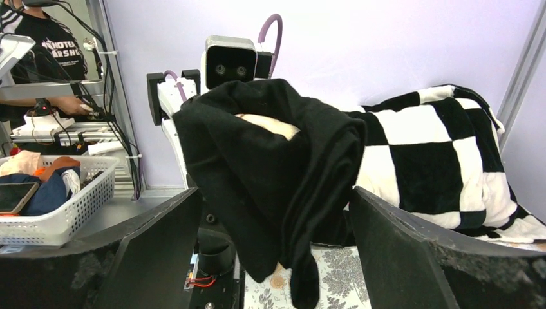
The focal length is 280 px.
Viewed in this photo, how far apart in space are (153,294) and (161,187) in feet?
2.531

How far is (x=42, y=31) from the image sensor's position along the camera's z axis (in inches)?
49.91

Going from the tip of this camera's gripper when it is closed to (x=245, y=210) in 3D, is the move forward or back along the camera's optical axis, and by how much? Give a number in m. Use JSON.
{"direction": "back", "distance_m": 0.021}

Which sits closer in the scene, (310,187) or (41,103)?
(310,187)

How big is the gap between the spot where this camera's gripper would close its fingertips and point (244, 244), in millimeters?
32

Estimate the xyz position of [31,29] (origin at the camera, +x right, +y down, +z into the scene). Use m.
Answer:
(-1.110, -0.585, 1.256)

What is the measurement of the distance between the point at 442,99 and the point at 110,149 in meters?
1.087

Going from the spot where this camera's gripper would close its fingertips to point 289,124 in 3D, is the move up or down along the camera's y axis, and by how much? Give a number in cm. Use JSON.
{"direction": "up", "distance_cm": 3.3}

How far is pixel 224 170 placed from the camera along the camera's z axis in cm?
12.6

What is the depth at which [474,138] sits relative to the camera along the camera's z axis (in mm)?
597

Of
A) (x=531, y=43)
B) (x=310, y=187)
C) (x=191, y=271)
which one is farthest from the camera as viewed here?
(x=531, y=43)

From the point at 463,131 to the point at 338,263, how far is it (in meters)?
0.395

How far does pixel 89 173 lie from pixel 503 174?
3.316 ft

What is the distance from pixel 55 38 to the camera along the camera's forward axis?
128.5cm

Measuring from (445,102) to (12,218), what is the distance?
3.119 feet

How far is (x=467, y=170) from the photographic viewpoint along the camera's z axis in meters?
0.576

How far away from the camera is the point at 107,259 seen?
6.8 cm

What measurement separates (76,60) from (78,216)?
109.8 cm

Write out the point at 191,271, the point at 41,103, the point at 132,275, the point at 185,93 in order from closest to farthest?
the point at 132,275 → the point at 185,93 → the point at 191,271 → the point at 41,103

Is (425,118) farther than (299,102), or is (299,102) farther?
(425,118)

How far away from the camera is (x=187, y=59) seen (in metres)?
0.652

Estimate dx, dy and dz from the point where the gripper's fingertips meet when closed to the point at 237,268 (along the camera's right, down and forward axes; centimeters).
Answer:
(-7.4, 19.9, 39.4)

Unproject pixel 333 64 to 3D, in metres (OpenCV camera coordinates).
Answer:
(0.145, -0.232, 0.692)

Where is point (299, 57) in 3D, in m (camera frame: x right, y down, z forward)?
(0.057, -0.245, 0.680)

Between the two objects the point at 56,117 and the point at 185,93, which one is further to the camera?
the point at 56,117

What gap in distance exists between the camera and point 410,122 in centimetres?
62.2

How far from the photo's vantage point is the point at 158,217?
0.100 m
